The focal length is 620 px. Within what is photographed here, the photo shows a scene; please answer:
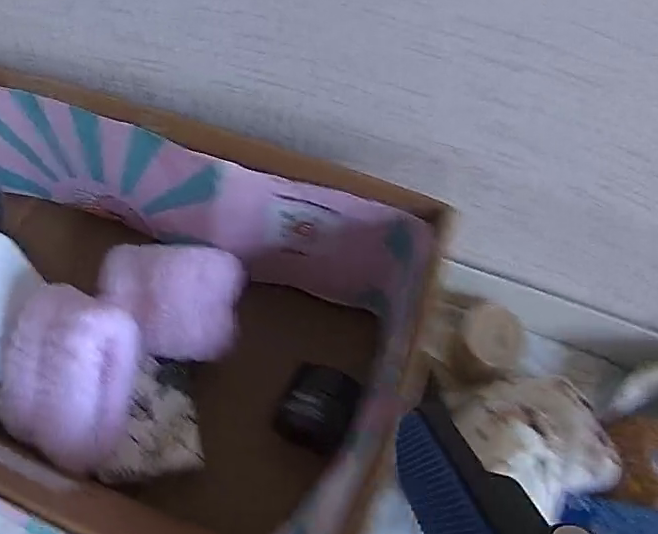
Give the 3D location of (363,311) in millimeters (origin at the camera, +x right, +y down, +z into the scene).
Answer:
(18, 22, 312)

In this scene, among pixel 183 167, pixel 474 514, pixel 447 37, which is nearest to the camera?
pixel 474 514

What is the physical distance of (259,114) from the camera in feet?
0.868

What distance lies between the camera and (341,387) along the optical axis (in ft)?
0.893

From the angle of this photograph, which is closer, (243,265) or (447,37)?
(447,37)

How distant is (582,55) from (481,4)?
0.041m

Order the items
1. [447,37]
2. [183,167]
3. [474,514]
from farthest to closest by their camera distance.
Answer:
[183,167], [447,37], [474,514]

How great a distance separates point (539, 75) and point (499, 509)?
0.560 ft

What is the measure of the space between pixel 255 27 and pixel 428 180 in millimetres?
100

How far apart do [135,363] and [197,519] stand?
0.249 ft

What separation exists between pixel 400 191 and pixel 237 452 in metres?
0.136

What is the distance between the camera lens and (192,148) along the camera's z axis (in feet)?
0.839

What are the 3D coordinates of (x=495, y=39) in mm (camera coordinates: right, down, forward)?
(62, -79, 204)

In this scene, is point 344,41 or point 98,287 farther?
point 98,287

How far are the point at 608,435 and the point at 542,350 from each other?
59 millimetres

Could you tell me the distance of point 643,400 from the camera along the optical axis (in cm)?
28.9

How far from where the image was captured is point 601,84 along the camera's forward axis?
0.204 m

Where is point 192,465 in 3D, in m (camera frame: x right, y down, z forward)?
(-0.057, 0.087, 0.254)

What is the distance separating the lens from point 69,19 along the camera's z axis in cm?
24.2

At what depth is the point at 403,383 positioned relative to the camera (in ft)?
0.711

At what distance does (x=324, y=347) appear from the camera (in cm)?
30.0

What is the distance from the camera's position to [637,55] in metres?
0.190
